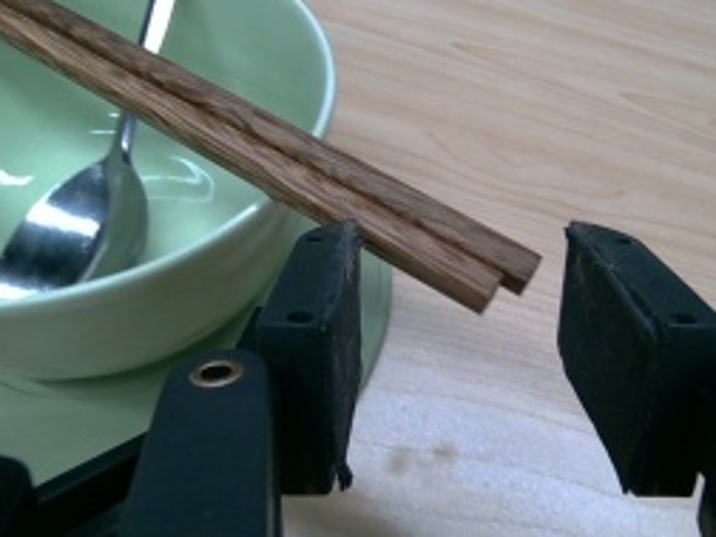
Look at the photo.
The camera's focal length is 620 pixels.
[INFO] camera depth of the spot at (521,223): 209 millimetres
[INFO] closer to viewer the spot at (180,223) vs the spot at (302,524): the spot at (302,524)
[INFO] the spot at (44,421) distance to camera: 157 millimetres
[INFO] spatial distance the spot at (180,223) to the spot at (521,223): 111 millimetres
